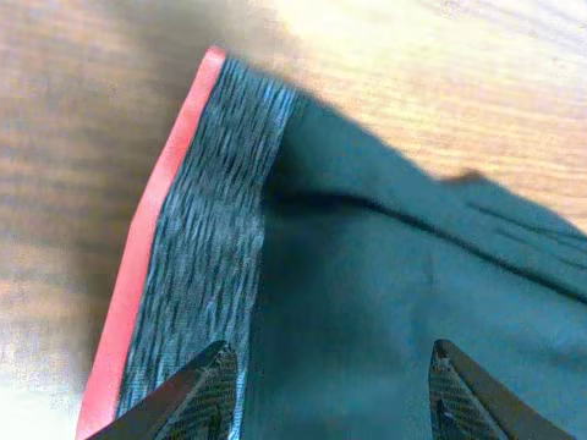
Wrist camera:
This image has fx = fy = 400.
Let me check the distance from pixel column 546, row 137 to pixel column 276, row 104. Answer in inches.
8.8 in
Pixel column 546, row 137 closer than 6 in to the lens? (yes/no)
no
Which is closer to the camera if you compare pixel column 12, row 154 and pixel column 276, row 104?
pixel column 12, row 154
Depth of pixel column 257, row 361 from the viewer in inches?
7.4 in
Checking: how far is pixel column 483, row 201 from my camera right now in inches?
10.1 in
